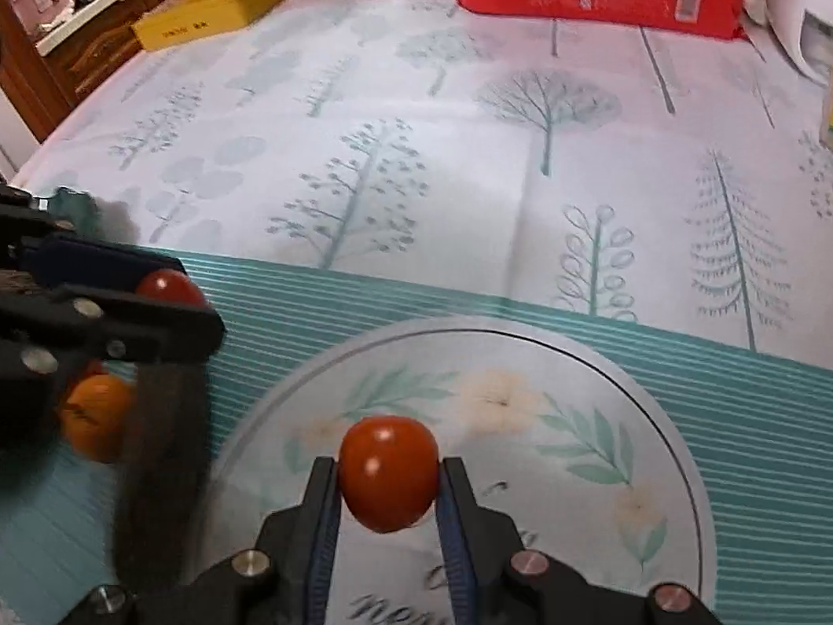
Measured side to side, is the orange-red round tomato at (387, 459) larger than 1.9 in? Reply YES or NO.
NO

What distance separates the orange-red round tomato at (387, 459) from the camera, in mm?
101

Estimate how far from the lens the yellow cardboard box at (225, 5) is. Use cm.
43

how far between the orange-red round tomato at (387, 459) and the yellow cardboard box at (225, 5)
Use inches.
22

